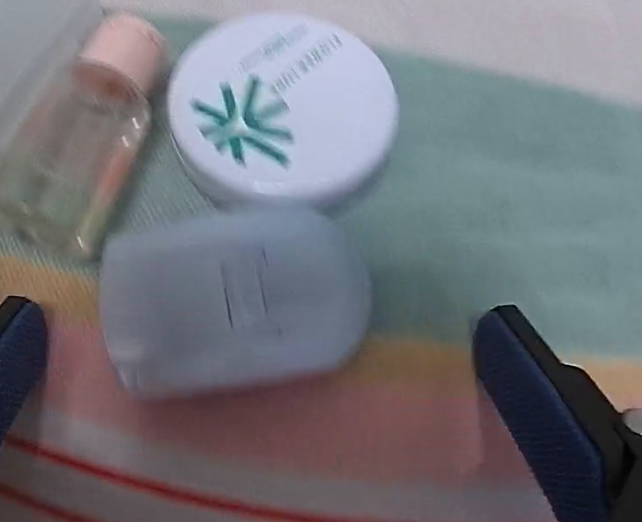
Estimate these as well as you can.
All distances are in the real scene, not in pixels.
The distance separating point (562,257) and point (392,200) is roughly 49 millimetres.
The real-world distance between point (84,13) and point (2,316) is approximately 80 millimetres.
Point (192,395) appears at a camera distance of 111 millimetres.
The camera is separated from point (2,316) by 97 millimetres.
Measured point to point, point (192,395) and point (370,221) are 59 millimetres apart.
In this image, the depth of point (84,13) is roughly 117 millimetres.
Measured from the camera, point (370,221) is 130 millimetres away.
